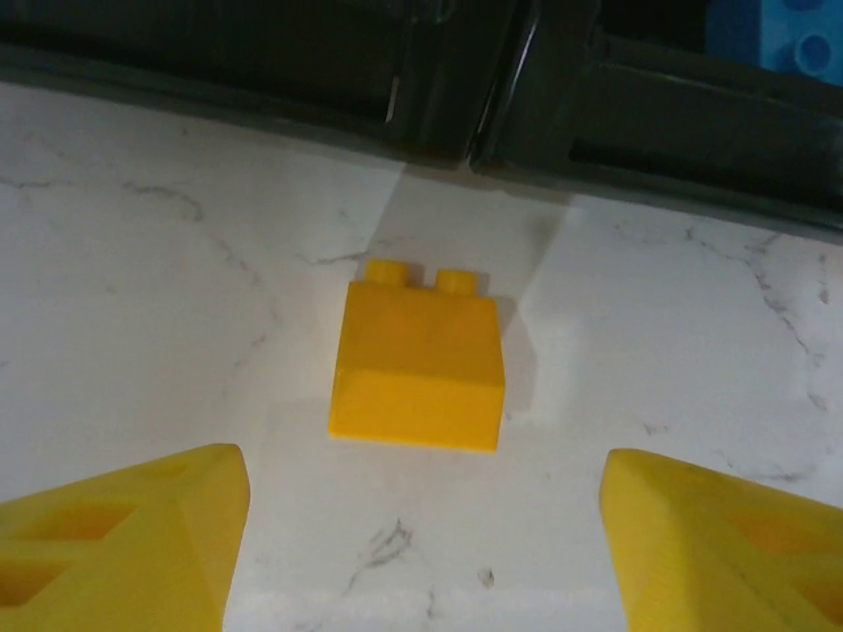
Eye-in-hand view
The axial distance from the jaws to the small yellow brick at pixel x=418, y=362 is 1.0 cm.
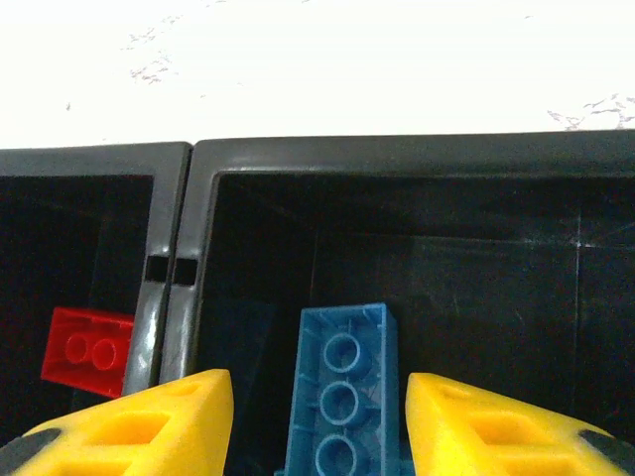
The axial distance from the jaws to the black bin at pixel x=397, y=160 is 1.5 cm.
